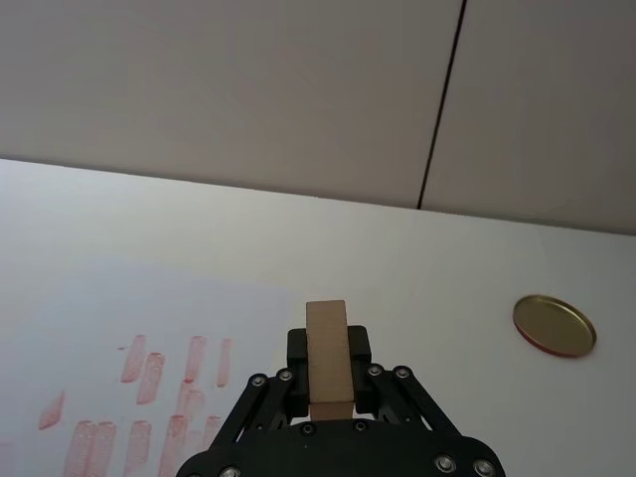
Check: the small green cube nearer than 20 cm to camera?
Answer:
This image doesn't seem to have a small green cube in it.
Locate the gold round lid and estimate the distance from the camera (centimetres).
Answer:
(x=554, y=324), 34.9 cm
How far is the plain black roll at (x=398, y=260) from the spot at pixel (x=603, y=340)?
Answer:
This photo doesn't show any plain black roll.
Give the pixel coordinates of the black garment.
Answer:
I can't spot any black garment.
